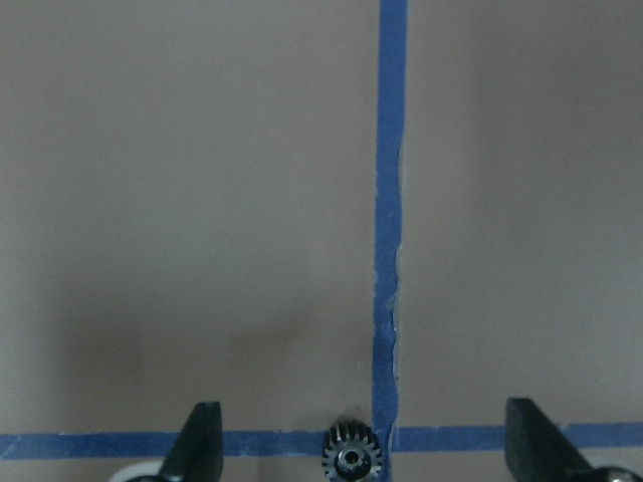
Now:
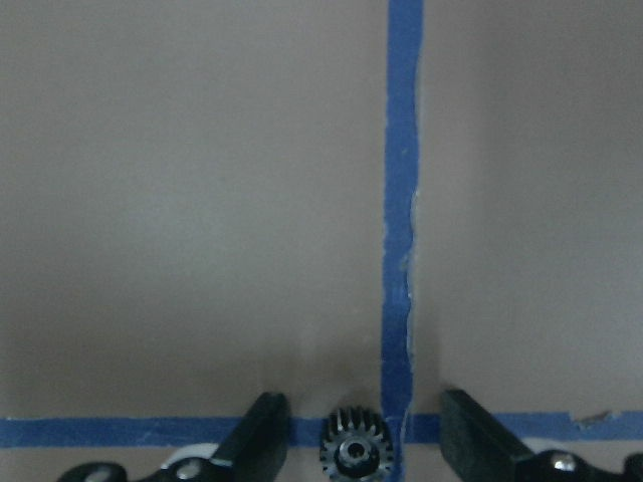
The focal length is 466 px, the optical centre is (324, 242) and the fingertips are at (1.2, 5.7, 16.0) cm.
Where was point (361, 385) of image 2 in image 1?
[355, 403]
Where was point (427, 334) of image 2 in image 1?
[409, 361]
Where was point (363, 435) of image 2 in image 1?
[357, 444]
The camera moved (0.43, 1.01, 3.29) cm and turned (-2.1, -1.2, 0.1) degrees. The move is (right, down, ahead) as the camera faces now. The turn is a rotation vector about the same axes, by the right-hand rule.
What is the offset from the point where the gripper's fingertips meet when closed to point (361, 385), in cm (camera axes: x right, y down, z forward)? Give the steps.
Match in image 1: (355, 403)
Lens distortion: small
Corrected for the turn = (355, 403) rotated by (2.1, 1.2, -0.1) degrees = (365, 384)
Shift in x = 365 - 361 = 4 px, too small to triangulate
Depth by eye ≈ 14.5 cm
Right of the camera = (x - centre x) * depth / focal length = (361 - 324) * 14.5 / 466 = 1.2 cm
Down from the camera = (y - centre y) * depth / focal length = (385 - 242) * 14.5 / 466 = 4.4 cm
From the fingertips = (right, down, depth) - fingertips = (1.2, 4.4, 14.5) - (1.2, 5.7, 16.0) = (0.0, -1.3, -1.5) cm
Between the fingers? maybe
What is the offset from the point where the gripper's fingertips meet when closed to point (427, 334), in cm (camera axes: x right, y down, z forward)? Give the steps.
Match in image 1: (409, 361)
Lens distortion: small
Corrected for the turn = (409, 361) rotated by (2.1, 1.2, -0.1) degrees = (419, 343)
Shift in y = 343 - 334 = 9 px, too small to triangulate
Depth by eye ≈ 14.3 cm
Right of the camera = (x - centre x) * depth / focal length = (427 - 324) * 14.3 / 466 = 3.2 cm
Down from the camera = (y - centre y) * depth / focal length = (334 - 242) * 14.3 / 466 = 2.8 cm
From the fingertips = (right, down, depth) - fingertips = (3.2, 2.8, 14.3) - (1.2, 5.7, 16.0) = (2.0, -2.9, -1.7) cm
Between the fingers? no
